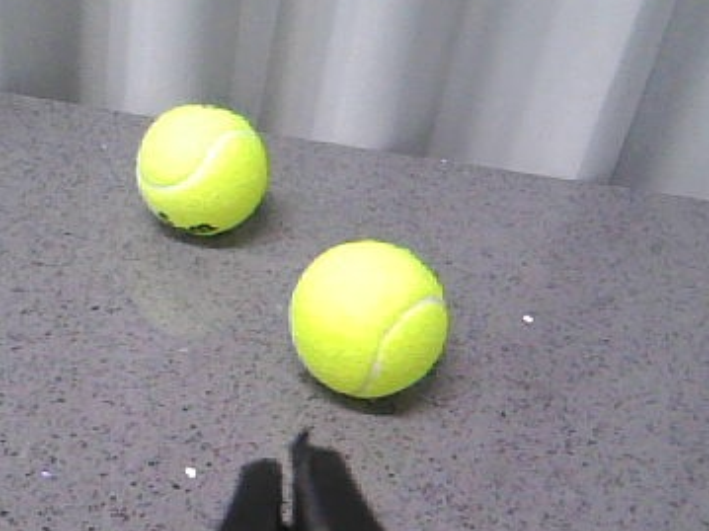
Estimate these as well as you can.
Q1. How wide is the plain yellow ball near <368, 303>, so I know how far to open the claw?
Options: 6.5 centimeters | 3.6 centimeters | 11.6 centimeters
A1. 6.5 centimeters

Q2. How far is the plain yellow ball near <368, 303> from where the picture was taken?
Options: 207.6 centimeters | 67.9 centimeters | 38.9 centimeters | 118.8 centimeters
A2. 38.9 centimeters

